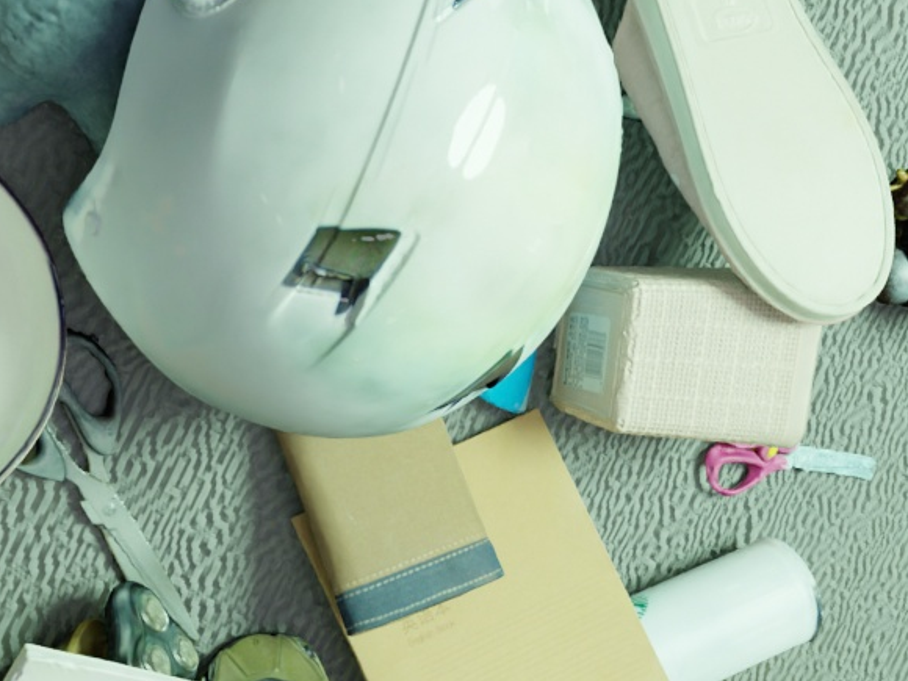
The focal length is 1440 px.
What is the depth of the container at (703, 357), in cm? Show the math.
Edges: (555, 343), (816, 365)
Physical size ≈ 13.8 cm
Size in the image = √((816 − 555)² + (365 − 343)²) = 262 px
Depth = focal length × physical size ÷ size in the image = 1440 × 13.8 ÷ 262 = 75.8 cm
